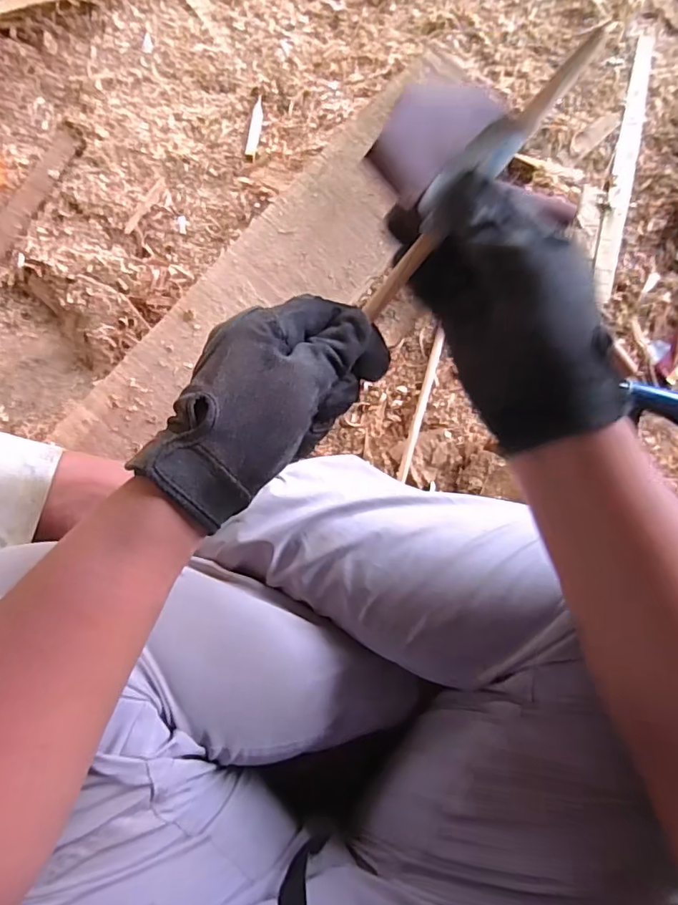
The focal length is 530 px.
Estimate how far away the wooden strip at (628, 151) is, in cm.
59.6
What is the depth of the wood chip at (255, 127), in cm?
60.4
